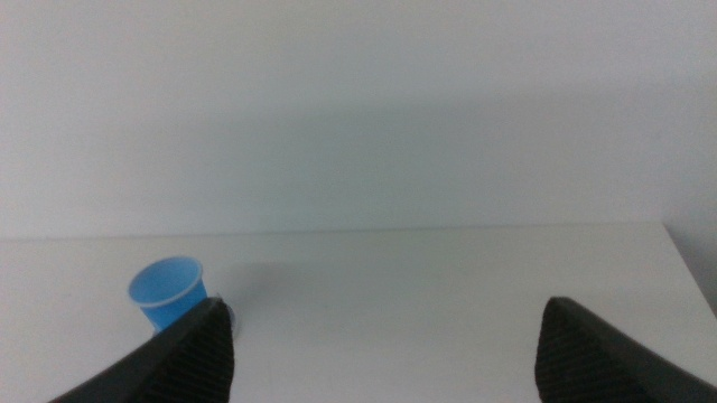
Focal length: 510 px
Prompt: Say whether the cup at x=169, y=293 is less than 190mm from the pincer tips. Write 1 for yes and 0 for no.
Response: 0

